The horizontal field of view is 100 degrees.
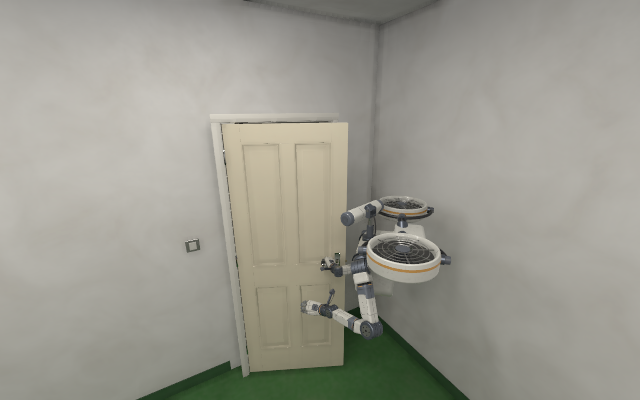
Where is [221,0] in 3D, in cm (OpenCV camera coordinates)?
(-57.4, -116.2, 158.3)

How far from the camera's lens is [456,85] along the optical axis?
1.66m

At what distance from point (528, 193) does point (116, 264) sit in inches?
94.00

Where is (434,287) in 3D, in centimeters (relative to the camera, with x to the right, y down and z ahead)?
(86.5, 66.1, 205.4)

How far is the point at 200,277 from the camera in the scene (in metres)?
1.95

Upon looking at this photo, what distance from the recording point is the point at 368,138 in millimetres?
2361

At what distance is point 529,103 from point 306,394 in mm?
2387

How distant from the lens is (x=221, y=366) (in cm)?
222.7

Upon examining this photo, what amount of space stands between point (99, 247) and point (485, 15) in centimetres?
253.5

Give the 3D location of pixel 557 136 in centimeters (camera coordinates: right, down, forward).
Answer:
(110.8, -29.6, 126.9)

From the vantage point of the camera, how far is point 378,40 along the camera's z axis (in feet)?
7.08

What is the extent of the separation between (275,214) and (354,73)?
1.26m

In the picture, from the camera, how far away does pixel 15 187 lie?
136.7 cm

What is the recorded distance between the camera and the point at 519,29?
1332mm

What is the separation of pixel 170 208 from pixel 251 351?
4.316 feet

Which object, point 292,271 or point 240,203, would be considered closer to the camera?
point 240,203

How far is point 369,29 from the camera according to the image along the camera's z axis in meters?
2.09

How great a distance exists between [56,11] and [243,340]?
225.2 centimetres

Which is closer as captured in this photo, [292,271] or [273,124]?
[273,124]

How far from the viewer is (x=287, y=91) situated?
1910 mm

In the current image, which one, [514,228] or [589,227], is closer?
[589,227]

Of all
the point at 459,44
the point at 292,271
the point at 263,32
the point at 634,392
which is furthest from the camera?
the point at 292,271

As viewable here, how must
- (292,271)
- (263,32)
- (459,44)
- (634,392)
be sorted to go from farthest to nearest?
(292,271) > (263,32) > (459,44) > (634,392)
